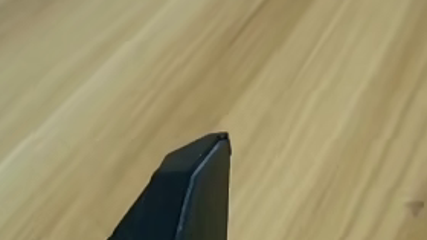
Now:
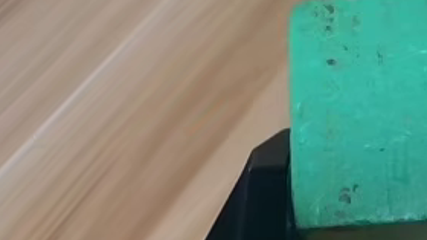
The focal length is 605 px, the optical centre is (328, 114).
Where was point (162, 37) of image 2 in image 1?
[126, 76]
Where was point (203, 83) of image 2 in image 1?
[172, 109]
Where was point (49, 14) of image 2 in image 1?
[6, 68]
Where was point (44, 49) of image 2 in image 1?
[4, 97]
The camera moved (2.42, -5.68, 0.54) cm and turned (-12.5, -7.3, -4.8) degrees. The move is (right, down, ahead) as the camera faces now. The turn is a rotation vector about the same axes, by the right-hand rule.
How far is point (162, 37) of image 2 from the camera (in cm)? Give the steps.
In image 1: (126, 76)
Lens distortion: small
Without the rotation = (126, 76) rotated by (12.5, 7.3, 4.8) degrees = (212, -71)
Shift in y = -71 − 37 = -108 px
Pixels from centre = -71 − 114 = -185 px
Depth = (focal length × move down − pixels from centre × move ahead) / shift = (605 × (-5.68) − (-185) × 0.54) / (-108) = (-3436.4 − (-99.9)) / (-108) = -3336.5 / (-108) = 30.9 cm
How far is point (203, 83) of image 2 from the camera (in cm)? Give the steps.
In image 1: (172, 109)
Lens distortion: small
Without the rotation = (172, 109) rotated by (12.5, 7.3, 4.8) degrees = (256, -34)
Shift in y = -34 − 83 = -117 px
Pixels from centre = -34 − 114 = -148 px
Depth = (focal length × move down − pixels from centre × move ahead) / shift = (605 × (-5.68) − (-148) × 0.54) / (-117) = (-3436.4 − (-79.92)) / (-117) = -3356.48 / (-117) = 28.7 cm
